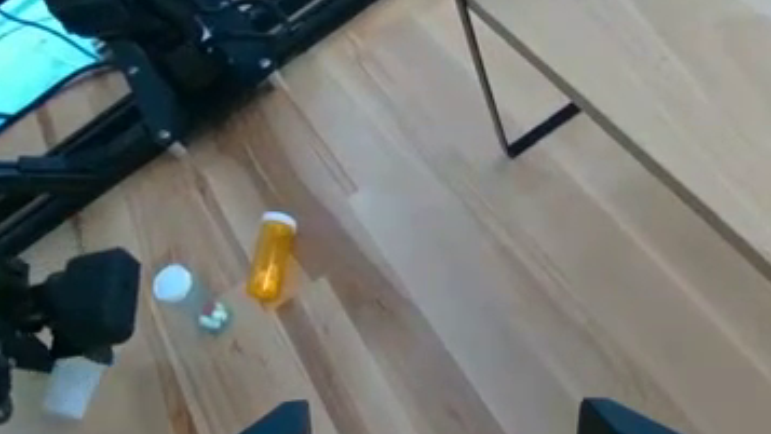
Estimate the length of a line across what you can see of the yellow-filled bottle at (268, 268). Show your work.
Real size ~ 6.6 cm
Opposite edges: (260, 301), (282, 213)
Size in pixels = sqrt((282 - 260)**2 + (301 - 213)**2) = 91 px
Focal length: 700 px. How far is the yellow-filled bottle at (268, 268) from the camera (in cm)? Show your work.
Distance from the camera = focal length * real size / size in pixels = 700 * 6.6 / 91 = 50.8 cm
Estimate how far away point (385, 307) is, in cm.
47.5
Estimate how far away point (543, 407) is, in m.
0.409
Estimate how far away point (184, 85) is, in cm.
60.2
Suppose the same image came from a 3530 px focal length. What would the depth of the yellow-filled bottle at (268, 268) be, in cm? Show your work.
Distance from the camera = focal length * real size / size in pixels = 3530 * 6.6 / 91 = 256.0 cm
